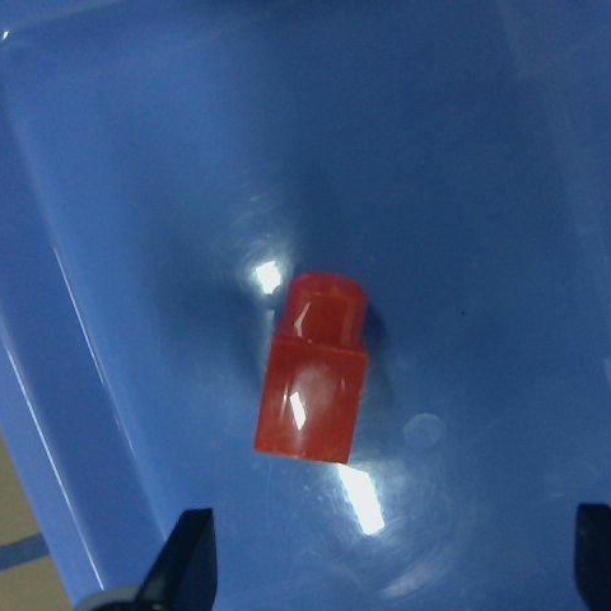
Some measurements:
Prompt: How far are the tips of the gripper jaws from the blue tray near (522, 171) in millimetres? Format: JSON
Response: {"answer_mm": 125}

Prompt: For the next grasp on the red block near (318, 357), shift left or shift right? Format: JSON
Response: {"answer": "left"}

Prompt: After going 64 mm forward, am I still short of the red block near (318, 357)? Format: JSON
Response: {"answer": false}

